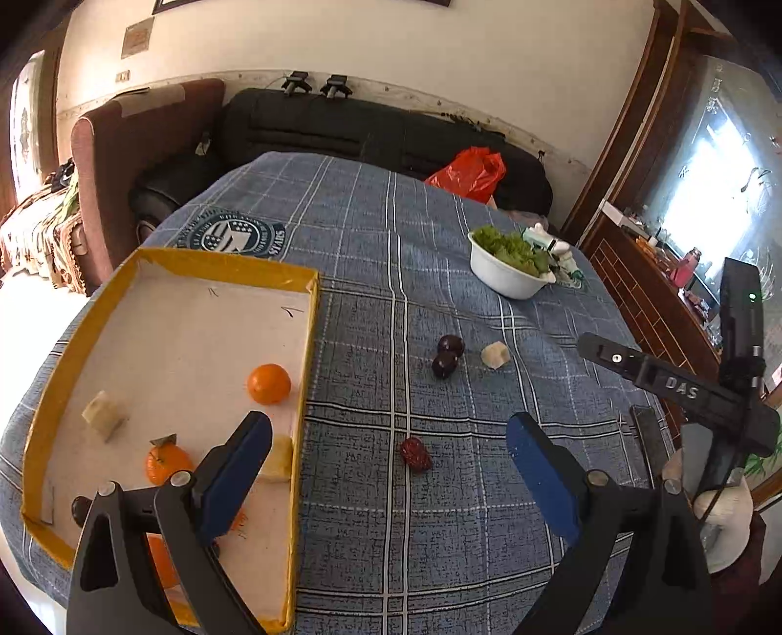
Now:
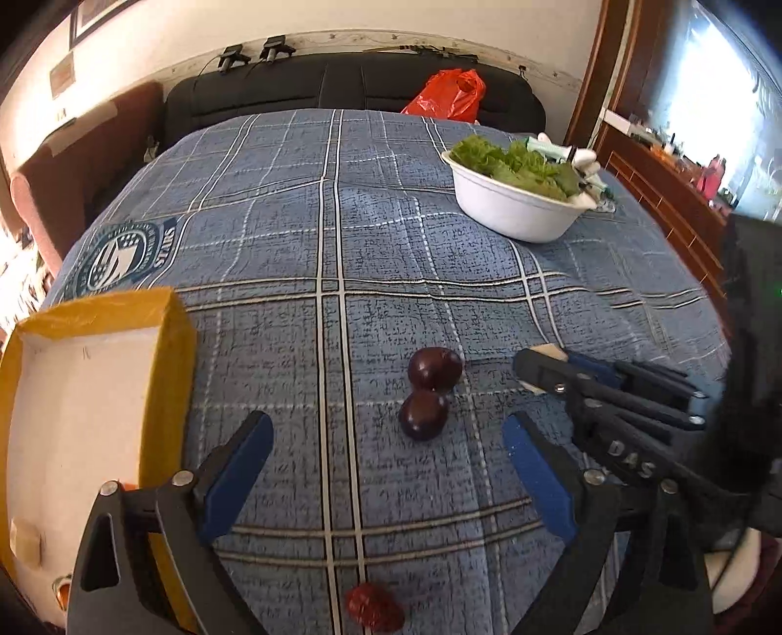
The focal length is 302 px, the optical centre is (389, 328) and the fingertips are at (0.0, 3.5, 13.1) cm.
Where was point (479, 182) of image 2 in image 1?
[485, 256]
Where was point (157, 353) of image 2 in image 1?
[314, 307]
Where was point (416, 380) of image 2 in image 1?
[441, 349]
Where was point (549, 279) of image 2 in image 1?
[516, 320]
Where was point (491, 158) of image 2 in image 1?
[497, 242]
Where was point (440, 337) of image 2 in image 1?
[454, 334]
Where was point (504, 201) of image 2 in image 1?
[498, 271]
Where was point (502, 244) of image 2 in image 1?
[493, 296]
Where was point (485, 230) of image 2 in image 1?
[484, 286]
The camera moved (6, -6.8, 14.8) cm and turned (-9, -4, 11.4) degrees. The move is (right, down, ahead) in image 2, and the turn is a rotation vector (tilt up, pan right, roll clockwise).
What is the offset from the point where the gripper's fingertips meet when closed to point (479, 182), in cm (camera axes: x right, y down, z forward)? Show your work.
Match in image 1: (485, 256)
Lens distortion: too large to triangulate
Estimated depth ≈ 20.2 cm
Right of the camera ≈ 6.8 cm
Down from the camera ≈ -11.1 cm
From the fingertips = (right, down, depth) - fingertips = (6.8, -11.1, 20.2) - (0.0, 3.5, 13.1) = (6.8, -14.6, 7.1) cm
Would closing now pinch that exact spot? no
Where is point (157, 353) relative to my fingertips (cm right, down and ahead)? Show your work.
Match in image 1: (314, 307)
Lens distortion: too large to triangulate
Estimated depth ≈ 11.8 cm
Right of the camera ≈ -11.7 cm
Down from the camera ≈ 1.2 cm
From the fingertips = (right, down, depth) - fingertips = (-11.7, 1.2, 11.8) - (0.0, 3.5, 13.1) = (-11.7, -2.3, -1.3) cm
Would closing now pinch that exact spot? no
